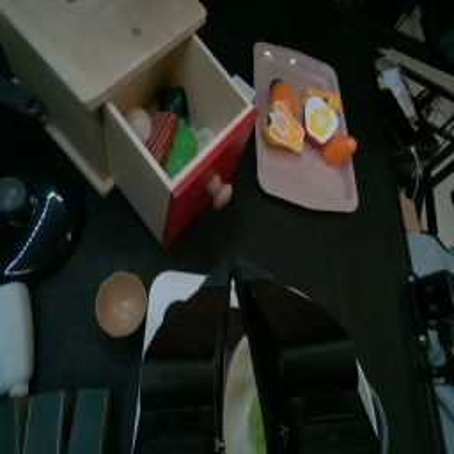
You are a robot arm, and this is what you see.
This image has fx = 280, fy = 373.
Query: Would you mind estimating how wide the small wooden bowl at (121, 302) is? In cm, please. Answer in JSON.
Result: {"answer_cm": 4.1}
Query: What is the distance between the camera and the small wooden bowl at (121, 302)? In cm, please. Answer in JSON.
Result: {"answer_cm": 25.1}
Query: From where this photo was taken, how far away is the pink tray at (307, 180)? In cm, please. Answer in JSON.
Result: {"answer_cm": 38.6}
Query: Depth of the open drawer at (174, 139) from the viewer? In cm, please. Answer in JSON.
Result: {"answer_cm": 29.8}
